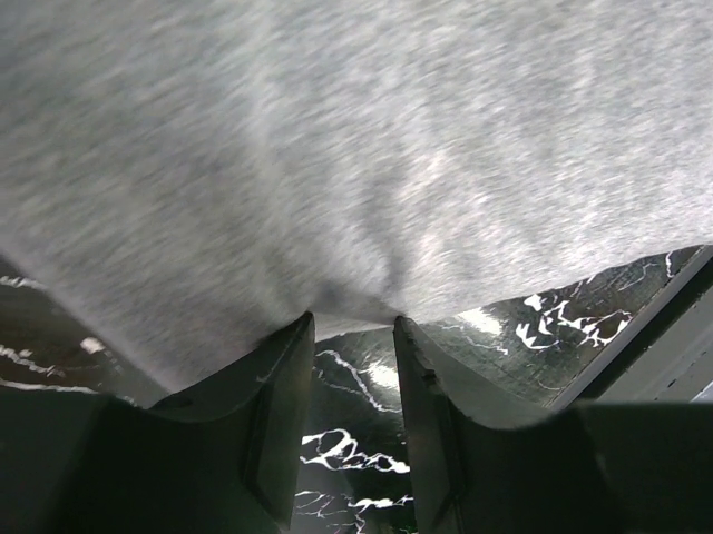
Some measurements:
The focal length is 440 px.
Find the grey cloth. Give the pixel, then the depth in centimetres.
(368, 145), 10.5cm
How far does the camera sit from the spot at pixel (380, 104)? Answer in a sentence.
That's 10.2cm.
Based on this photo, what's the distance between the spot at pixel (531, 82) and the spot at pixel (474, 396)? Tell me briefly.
approx 8.2cm
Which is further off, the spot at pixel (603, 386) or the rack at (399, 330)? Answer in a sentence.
There isn't a rack in this view.
